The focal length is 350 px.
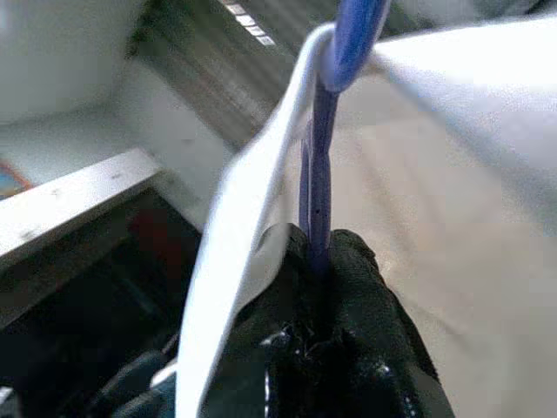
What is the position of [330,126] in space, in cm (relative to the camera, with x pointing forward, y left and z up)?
(7.3, -1.1, 1.6)

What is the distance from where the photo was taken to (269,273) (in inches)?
2.62

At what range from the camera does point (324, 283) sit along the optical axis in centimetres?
7.1

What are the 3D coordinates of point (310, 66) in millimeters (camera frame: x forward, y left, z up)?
(68, -6, 27)

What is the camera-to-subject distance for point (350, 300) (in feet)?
0.212

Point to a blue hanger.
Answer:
[320, 165]

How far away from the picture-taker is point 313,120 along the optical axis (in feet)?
0.242

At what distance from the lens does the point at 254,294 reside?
0.063m

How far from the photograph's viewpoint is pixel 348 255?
0.076m

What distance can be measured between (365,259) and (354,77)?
38 mm

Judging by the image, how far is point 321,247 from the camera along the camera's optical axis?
7.7cm

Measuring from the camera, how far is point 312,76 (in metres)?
0.069

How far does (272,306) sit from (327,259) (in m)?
0.020
